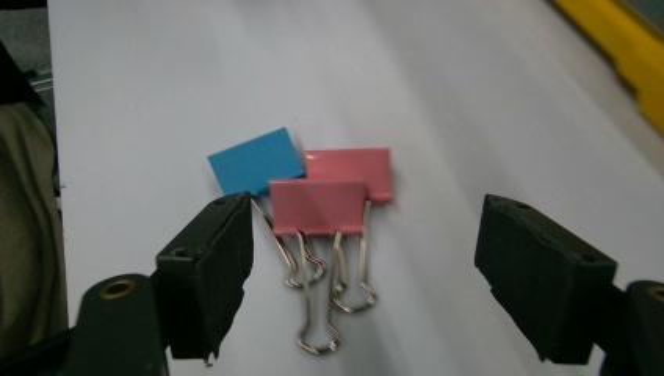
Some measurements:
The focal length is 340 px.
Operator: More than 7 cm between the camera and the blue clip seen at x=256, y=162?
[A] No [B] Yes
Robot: [B]
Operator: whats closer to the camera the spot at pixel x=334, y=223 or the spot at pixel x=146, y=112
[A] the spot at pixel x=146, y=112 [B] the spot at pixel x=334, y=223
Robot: [B]
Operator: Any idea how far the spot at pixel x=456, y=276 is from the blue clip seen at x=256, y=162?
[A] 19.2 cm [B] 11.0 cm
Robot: [B]
